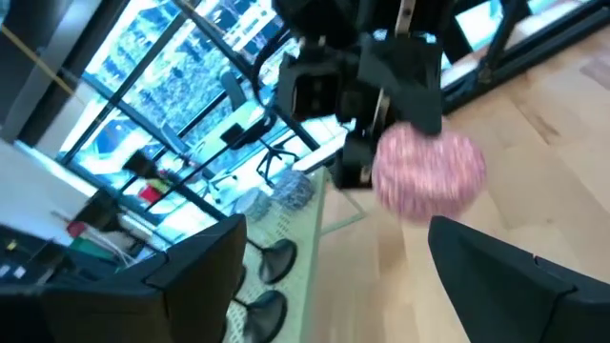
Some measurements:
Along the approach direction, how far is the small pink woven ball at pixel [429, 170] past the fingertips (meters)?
Approximately 0.060 m
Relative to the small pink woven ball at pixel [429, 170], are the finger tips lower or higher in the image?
Lower
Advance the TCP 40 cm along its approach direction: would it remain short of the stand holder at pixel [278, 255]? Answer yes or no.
No
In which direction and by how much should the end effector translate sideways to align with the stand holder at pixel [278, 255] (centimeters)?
Left: 5.1 cm
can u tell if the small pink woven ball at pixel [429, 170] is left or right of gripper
Right
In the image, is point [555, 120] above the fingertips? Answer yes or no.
Yes
